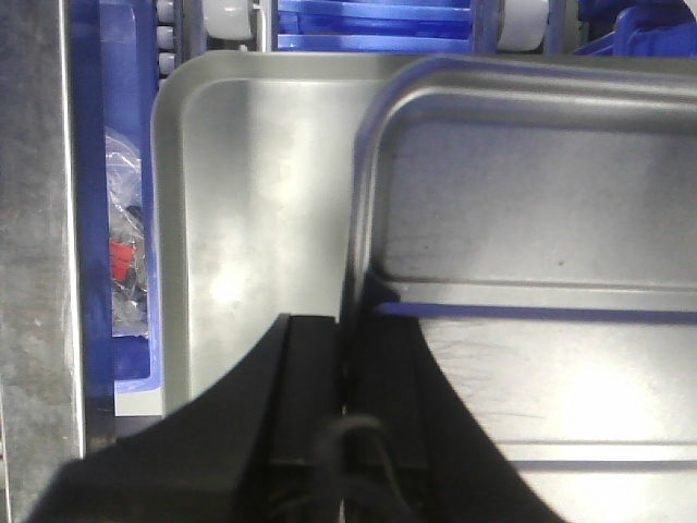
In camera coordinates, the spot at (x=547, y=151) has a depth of one hundred twenty-four millimetres.
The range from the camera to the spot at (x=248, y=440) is sixty-eight millimetres.
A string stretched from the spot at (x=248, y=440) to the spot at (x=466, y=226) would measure seventy-six millimetres.
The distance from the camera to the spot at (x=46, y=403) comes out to two hundred ten millimetres.
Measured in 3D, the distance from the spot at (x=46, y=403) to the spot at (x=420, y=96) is one hundred eighty-seven millimetres.
